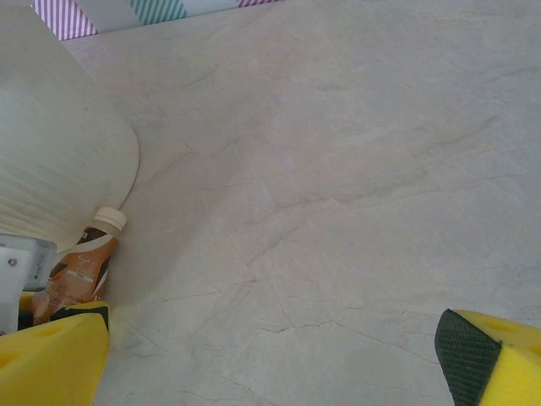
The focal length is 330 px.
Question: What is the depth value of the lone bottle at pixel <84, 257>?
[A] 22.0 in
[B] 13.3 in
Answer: B

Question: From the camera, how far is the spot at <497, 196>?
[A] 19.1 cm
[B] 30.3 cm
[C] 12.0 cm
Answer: B

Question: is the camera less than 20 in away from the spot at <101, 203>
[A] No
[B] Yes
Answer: B

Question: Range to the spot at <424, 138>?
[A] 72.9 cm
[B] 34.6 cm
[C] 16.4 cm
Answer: B

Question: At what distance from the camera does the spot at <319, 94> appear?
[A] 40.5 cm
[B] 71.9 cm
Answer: A

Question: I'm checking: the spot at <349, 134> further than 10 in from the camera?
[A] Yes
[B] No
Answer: A

